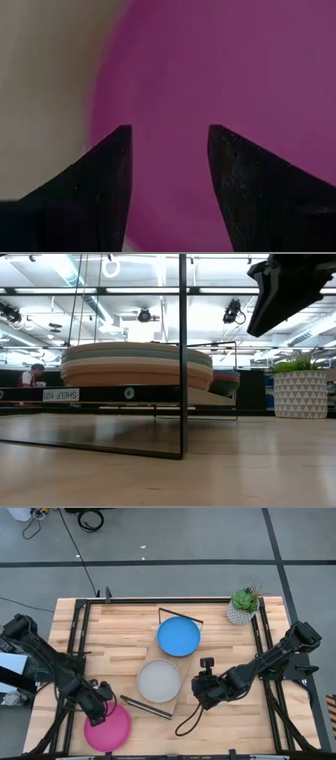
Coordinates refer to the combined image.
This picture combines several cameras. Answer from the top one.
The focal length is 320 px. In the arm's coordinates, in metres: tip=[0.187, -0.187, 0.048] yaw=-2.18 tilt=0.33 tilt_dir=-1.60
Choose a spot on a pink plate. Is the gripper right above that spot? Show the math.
Pink plate: pixel (271, 52)
Where the gripper would land: (136, 106)
Gap right in the image: about 0.076 m
Gap up in the image: about 0.025 m
Image right, in the arm's axes = (cos(yaw), sin(yaw)) = (cos(-2.18), sin(-2.18)) = (-0.572, -0.820)
Image up, in the arm's axes = (-sin(yaw), cos(yaw)) = (0.820, -0.572)
Move = gap right * image right + gap up * image up = 0.076 * (-0.572, -0.820) + 0.025 * (0.820, -0.572) = (-0.023, -0.077) m
Goal = tip + move = (0.187, -0.187) + (-0.023, -0.077) = (0.164, -0.264) m
Distance to move = sqrt((-0.023)^2 + (-0.077)^2) = 0.080 m
Lined up (within 0.02 m)? 0.080 >= 0.02, so no
